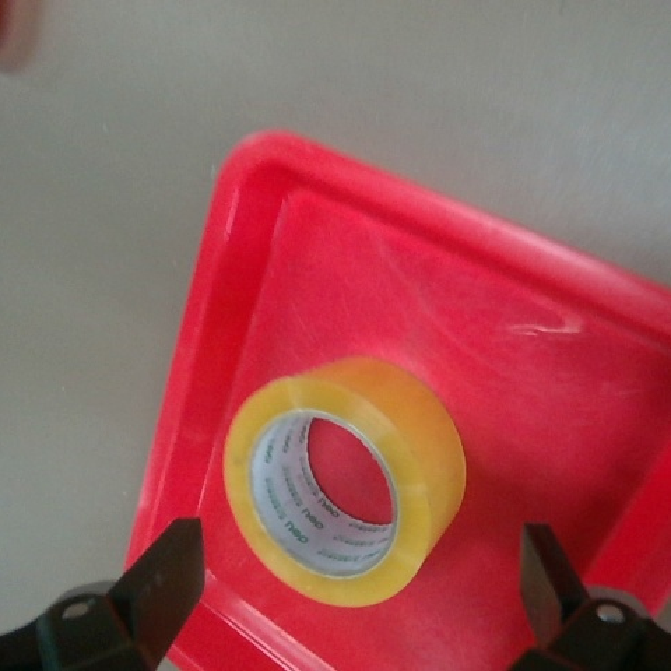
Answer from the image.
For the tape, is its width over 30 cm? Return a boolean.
false

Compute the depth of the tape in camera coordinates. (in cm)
26.6 cm

